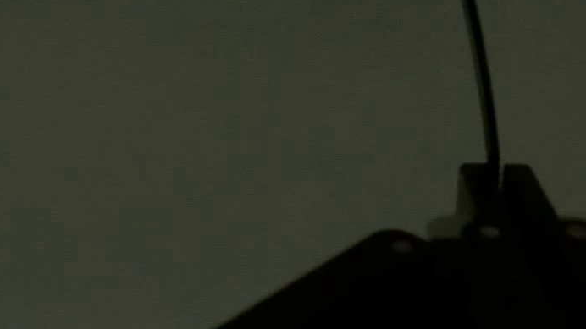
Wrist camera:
Question: Any idea how far point <61, 254> is from point <216, 273> in mm?
Answer: 50 mm

Question: camera to point <61, 254> distance pls
Use mm.
Answer: 221 mm

Question: How far off is point <216, 273> from whoever took this picture in mm?
Answer: 225 mm

